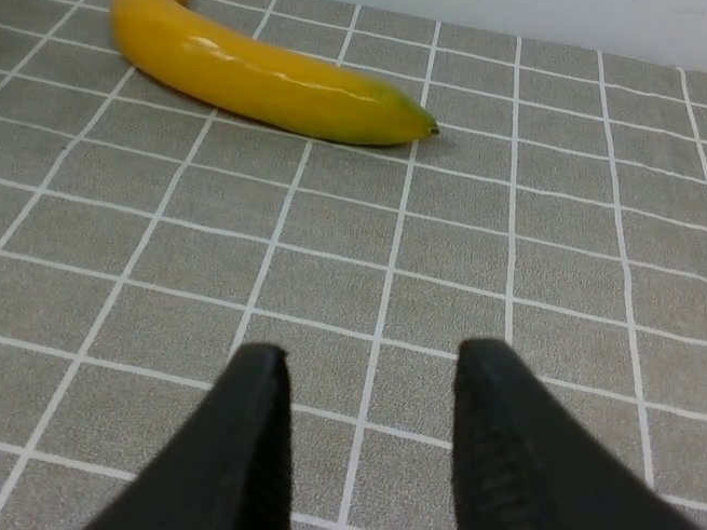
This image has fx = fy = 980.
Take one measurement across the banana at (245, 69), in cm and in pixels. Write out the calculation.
Physical span: about 16.7 cm
Opposite edges: (111, 5), (400, 144)
Span in pixels = sqrt((400 - 111)^2 + (144 - 5)^2) = 321 px
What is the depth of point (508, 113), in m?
0.52
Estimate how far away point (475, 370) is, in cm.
10.6
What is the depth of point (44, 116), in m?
0.46
